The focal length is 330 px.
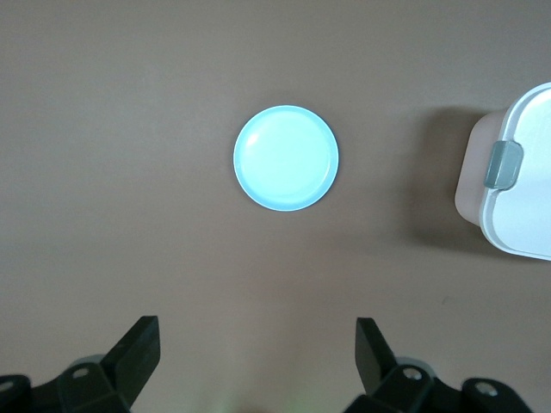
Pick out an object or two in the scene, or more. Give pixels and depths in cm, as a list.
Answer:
- light blue plate (287, 157): 60.0 cm
- white box (524, 172): 44.9 cm

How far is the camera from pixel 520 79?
1.889 feet

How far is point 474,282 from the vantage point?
64.1 centimetres

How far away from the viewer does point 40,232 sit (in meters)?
0.646

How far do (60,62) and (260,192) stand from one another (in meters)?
0.425

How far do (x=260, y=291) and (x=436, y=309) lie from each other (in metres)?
0.349

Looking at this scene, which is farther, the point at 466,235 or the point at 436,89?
the point at 466,235

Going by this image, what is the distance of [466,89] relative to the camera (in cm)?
58.1

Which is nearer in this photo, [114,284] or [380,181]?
[380,181]

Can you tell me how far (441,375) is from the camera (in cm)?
67.7

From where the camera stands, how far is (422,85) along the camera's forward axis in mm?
582

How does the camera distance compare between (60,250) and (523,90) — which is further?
(60,250)

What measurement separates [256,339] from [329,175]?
1.177 feet

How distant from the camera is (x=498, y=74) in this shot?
0.575 metres

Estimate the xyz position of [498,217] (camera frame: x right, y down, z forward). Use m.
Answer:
(0.306, 0.010, 0.460)

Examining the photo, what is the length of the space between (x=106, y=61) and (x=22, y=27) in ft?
0.501

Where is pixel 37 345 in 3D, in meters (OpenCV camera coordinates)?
(-0.501, 0.282, 0.688)

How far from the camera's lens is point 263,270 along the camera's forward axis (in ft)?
2.125
